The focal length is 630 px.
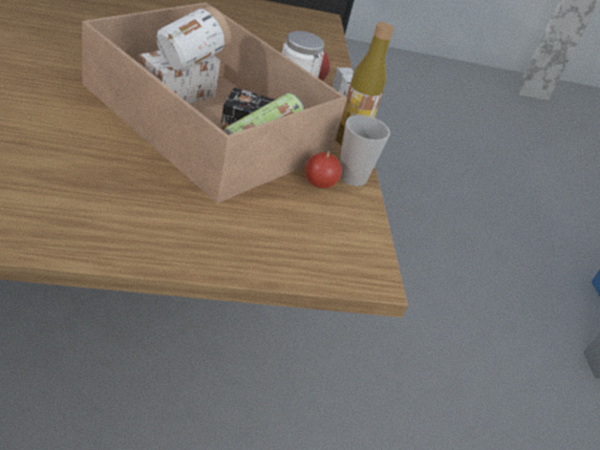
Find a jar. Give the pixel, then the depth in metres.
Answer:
(193, 38), 1.034 metres

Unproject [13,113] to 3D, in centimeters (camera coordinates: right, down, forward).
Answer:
(-46.1, -18.0, 103.4)

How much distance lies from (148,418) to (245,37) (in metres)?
1.051

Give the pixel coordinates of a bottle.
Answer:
(368, 79)

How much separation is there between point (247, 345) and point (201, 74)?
3.380ft

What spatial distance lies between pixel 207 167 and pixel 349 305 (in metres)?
0.295

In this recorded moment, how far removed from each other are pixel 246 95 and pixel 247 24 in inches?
18.08

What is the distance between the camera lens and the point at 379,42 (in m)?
1.040

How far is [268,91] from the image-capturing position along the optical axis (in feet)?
3.865

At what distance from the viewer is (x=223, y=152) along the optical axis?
0.912 meters

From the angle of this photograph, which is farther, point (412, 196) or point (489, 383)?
point (412, 196)

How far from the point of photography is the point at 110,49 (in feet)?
3.377

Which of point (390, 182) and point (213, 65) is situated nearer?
point (213, 65)

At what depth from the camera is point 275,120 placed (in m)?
0.954

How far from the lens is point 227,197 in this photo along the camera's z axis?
981 millimetres

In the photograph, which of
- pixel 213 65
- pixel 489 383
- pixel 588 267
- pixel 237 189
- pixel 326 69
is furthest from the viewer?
pixel 588 267

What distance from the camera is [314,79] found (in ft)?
3.558

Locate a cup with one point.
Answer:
[360,148]

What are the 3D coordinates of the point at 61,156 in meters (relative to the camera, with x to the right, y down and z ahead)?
(-0.363, -0.105, 0.978)

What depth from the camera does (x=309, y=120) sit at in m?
1.014
